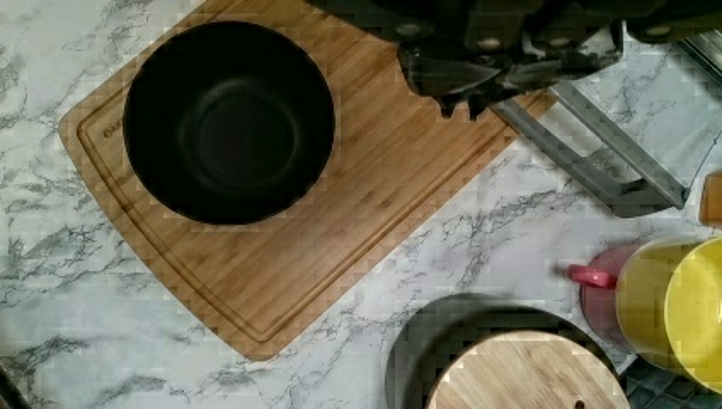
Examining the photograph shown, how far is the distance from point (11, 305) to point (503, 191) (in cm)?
47.6

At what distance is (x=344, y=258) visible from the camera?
1.596ft

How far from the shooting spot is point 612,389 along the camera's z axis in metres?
0.36

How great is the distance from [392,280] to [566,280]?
0.562ft

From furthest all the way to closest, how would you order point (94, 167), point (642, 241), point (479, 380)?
point (642, 241), point (94, 167), point (479, 380)

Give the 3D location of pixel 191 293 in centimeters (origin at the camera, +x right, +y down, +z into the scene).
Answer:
(-16.1, 8.6, 47.6)

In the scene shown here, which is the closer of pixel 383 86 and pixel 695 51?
pixel 383 86

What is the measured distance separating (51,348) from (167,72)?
0.901 ft

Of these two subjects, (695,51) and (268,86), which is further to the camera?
(695,51)

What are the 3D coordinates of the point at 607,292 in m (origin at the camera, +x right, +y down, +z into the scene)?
(0.205, 0.080, 0.455)

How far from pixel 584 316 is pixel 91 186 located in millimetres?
480

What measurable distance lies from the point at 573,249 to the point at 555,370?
0.19 meters

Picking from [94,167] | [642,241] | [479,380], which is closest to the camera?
[479,380]

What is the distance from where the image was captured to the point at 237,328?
47.5cm

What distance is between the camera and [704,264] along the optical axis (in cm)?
42.8

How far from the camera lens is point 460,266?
1.675ft

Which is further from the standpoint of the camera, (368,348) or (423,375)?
(368,348)

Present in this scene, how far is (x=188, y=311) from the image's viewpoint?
1.609 feet

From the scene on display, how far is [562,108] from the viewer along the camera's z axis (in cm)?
52.3

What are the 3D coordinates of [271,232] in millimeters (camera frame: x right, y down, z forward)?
(-90, 31, 486)

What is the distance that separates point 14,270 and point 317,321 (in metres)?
0.28

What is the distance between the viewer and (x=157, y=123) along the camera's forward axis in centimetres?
45.1

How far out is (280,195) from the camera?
46.8 cm
